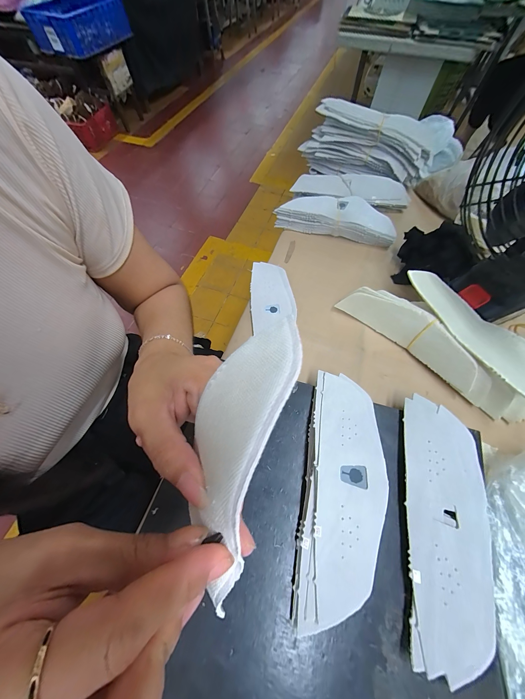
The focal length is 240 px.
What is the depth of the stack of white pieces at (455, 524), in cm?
21.2
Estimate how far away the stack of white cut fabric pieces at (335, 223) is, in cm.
42.6
